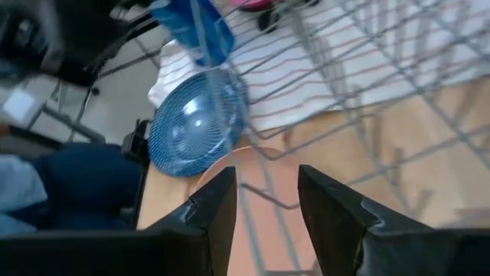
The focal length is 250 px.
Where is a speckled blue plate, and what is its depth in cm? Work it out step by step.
Position in the image: (189, 135)
Opposite edges: (159, 168), (238, 78)
Apparent size = sqrt((238 - 159)^2 + (168 - 78)^2) = 120 px
Real size: about 21.6 cm
Depth = focal length * real size / apparent size = 250 * 21.6 / 120 = 45.0 cm
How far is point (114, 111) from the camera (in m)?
2.02
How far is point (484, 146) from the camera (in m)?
0.26
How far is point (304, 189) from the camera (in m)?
0.10
